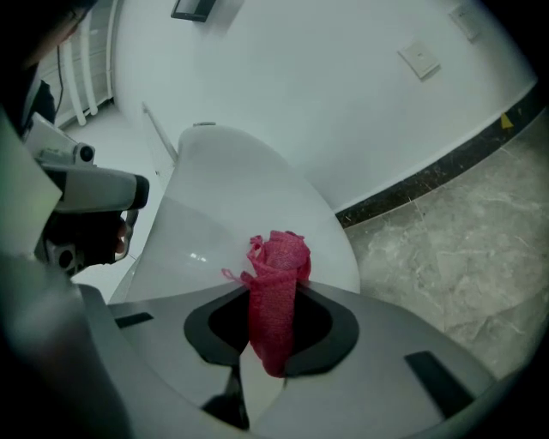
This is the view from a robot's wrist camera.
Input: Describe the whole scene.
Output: A gripper holds a crumpled pinkish-red cloth above a smooth, glossy white surface with a rounded end. Behind it is a pale wall with a dark baseboard, and to the right is a grey marbled floor. Some other equipment can be seen at the left edge.
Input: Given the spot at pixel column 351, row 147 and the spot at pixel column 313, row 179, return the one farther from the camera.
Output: The spot at pixel column 313, row 179.
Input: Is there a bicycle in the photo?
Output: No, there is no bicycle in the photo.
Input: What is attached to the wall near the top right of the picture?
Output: Pale, square-looking wall plates, like those for outlets or switches, are attached there.
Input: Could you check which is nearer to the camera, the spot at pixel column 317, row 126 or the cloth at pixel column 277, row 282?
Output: The cloth at pixel column 277, row 282.
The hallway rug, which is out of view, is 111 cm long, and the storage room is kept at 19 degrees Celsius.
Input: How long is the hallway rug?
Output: The hallway rug is 111 cm long.
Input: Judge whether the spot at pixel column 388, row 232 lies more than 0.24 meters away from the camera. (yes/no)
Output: Yes.
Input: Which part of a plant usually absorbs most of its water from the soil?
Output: The roots
